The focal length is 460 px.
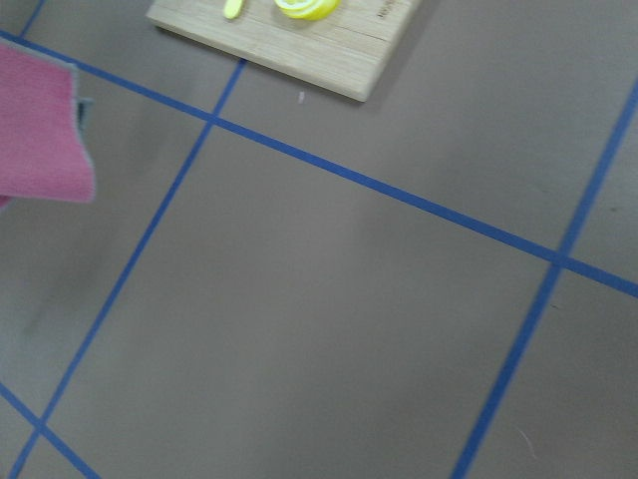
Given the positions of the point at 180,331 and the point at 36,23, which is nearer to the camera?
the point at 180,331

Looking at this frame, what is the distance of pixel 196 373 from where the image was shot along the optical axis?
46.5cm

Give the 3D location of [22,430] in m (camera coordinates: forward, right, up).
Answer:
(0.516, -0.335, -0.217)

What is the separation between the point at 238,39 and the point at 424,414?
1.469 feet

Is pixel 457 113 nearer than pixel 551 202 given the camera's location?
No

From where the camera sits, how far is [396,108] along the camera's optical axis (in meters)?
0.466

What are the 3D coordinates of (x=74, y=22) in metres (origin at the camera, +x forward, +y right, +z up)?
(0.664, -0.355, 0.311)

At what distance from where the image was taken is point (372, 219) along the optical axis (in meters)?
0.446

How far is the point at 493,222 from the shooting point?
0.409 meters

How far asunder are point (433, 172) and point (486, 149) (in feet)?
0.171

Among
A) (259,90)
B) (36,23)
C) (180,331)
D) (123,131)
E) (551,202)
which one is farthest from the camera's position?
(36,23)

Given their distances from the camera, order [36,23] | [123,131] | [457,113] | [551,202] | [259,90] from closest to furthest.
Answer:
[551,202]
[457,113]
[259,90]
[123,131]
[36,23]

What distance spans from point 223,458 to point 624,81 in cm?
49.9

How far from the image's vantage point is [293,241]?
0.467 m

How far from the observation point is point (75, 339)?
1.717 ft

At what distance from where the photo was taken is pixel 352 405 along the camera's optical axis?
409 mm

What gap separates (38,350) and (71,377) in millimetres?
62

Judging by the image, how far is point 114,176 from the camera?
0.565 m

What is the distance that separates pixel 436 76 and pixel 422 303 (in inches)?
8.94

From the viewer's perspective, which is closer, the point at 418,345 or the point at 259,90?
the point at 418,345

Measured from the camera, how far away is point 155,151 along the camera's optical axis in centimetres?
55.4

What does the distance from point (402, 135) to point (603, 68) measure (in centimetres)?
18.5

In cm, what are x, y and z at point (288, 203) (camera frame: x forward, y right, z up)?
(47.9, -3.3, 3.6)
